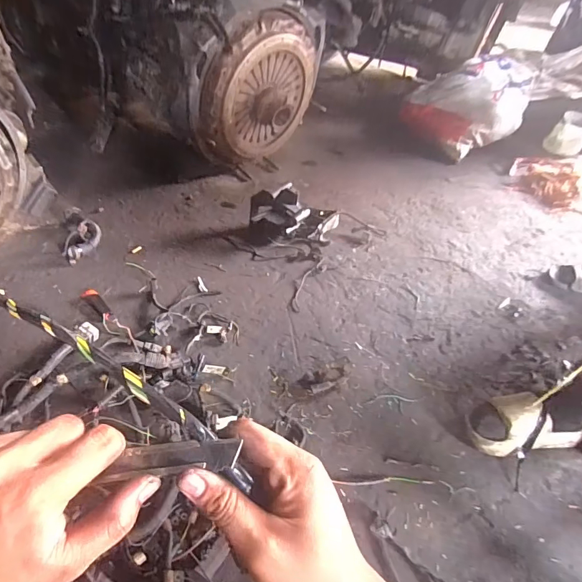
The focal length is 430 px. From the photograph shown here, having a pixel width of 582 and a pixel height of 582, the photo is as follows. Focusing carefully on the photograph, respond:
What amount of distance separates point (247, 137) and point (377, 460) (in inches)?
48.56

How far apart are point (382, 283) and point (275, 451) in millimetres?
1182

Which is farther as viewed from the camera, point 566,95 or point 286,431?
point 566,95

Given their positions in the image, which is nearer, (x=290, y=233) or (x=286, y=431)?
(x=286, y=431)

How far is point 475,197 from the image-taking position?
73.39 inches

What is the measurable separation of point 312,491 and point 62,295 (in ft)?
3.770

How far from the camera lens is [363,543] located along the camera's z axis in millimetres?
799

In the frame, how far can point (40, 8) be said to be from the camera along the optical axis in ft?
6.663

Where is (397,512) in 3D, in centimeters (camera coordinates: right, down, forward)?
(20.2, 44.5, 85.3)

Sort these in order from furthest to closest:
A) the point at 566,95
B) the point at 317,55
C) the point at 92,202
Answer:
the point at 566,95
the point at 317,55
the point at 92,202

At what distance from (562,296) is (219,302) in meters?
1.021

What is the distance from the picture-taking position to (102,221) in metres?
1.407

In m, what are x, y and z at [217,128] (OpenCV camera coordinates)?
(-0.280, -0.557, 1.551)

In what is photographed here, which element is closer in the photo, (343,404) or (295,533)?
(295,533)

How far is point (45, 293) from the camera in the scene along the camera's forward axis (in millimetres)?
1139

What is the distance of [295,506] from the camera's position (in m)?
0.227

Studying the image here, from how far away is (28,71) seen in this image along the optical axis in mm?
2224

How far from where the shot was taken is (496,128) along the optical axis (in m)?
2.095

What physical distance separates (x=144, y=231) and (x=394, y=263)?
82.7cm

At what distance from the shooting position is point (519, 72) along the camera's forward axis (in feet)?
7.129

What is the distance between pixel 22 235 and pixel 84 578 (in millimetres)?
1112

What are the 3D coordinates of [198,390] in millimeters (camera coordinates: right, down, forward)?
(-225, 239, 963)

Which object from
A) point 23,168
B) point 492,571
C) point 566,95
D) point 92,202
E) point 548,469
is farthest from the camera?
point 566,95
